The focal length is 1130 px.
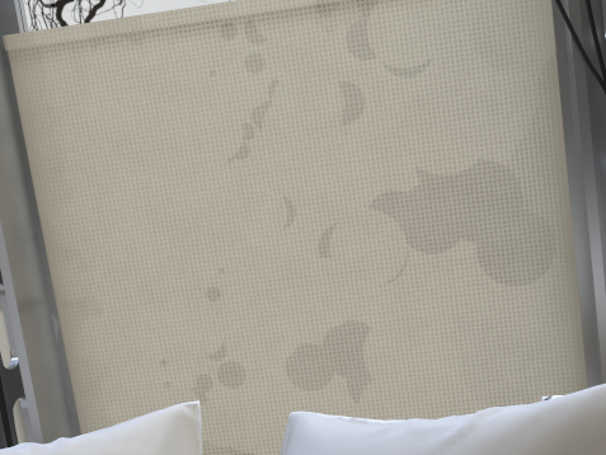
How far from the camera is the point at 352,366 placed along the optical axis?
9.08 ft

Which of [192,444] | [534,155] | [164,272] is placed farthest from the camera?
[164,272]

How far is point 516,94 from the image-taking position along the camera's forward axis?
8.57 ft

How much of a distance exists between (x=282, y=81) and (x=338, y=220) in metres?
0.35

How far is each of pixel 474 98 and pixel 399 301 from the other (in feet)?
1.69

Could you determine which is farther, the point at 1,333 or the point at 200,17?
the point at 1,333

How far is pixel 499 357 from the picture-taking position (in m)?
2.70

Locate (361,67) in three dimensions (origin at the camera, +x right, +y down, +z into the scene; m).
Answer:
(0.14, -0.37, 2.66)

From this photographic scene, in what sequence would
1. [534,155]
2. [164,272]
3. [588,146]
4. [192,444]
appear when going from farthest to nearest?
[164,272], [534,155], [588,146], [192,444]

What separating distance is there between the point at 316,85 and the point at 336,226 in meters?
0.34

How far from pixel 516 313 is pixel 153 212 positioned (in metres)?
0.92

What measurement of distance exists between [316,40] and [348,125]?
209 millimetres

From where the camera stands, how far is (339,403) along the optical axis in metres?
2.78

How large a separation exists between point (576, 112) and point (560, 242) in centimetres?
32

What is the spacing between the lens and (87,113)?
110 inches

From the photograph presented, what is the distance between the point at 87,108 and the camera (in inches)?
110

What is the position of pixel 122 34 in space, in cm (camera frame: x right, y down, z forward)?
(-43, -45, 274)

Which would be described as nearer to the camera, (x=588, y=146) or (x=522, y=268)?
(x=588, y=146)

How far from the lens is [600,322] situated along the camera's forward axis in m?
2.50

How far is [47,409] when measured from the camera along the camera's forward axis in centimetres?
281

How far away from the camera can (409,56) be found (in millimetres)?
2641

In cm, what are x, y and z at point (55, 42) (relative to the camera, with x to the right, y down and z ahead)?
(-59, -44, 276)

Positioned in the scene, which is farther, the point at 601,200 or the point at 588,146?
the point at 601,200
